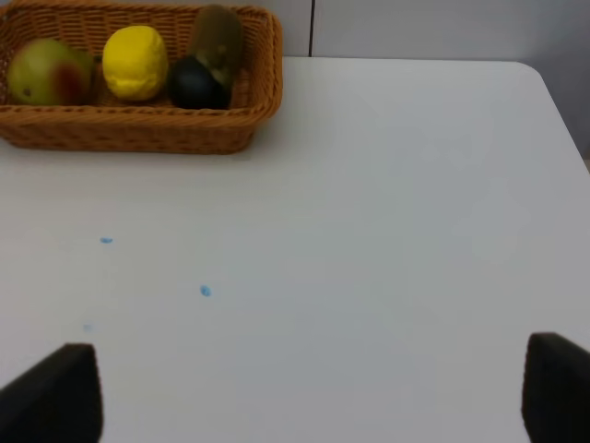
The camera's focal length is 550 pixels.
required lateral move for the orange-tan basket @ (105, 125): Left.
